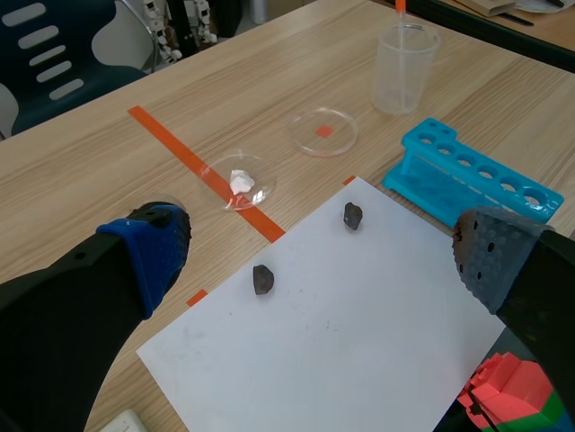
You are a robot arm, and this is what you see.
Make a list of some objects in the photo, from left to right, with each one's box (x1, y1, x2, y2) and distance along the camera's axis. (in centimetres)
dark blue chair: [0, 0, 146, 135]; 101.0 cm
white paper sheet: [138, 179, 503, 432]; 32.0 cm
clear petri dish: [199, 149, 277, 211]; 42.9 cm
white crumpled piece: [230, 170, 255, 195]; 40.6 cm
dark brown stone: [253, 265, 274, 295]; 32.5 cm
clear petri dish: [288, 107, 358, 157]; 47.8 cm
dark brown stone: [343, 202, 363, 230]; 36.8 cm
clear plastic cup: [372, 22, 440, 115]; 41.7 cm
blue test tube rack: [383, 118, 564, 227]; 40.2 cm

